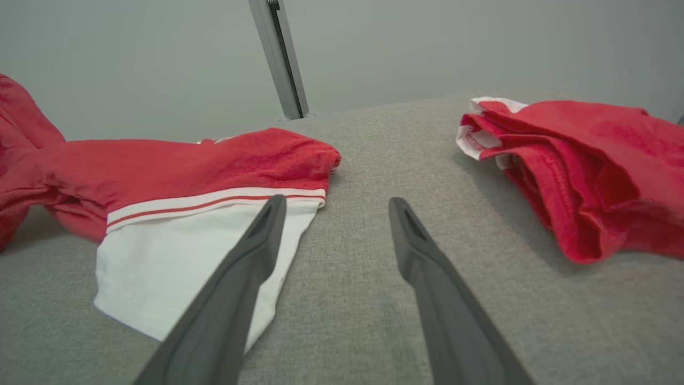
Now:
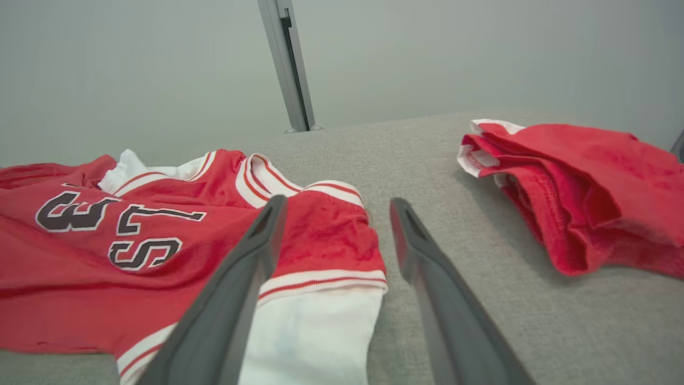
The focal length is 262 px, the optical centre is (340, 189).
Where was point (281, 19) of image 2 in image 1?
[269, 4]
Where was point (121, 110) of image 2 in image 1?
[108, 105]
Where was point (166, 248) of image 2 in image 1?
moved
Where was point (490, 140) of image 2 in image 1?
[491, 120]
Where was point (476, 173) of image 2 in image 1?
[477, 155]
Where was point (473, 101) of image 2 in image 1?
[471, 82]
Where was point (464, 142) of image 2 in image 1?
[463, 122]
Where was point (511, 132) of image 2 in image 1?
[513, 111]
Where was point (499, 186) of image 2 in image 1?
[502, 168]
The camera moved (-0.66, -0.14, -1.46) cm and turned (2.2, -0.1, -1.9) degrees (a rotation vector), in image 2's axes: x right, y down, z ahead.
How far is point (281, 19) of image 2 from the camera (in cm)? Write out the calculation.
In image 1: (269, 4)
Lens distortion: small
Corrected for the turn = (269, 4) rotated by (-2.2, 0.1, 1.9) degrees = (277, 17)
Parallax in x = 277 - 281 = -4 px, too small to triangulate
Depth ≈ 54.2 cm
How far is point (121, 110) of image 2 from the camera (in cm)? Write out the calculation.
In image 1: (108, 105)
Lens distortion: too large to triangulate
Depth ≈ 65.9 cm
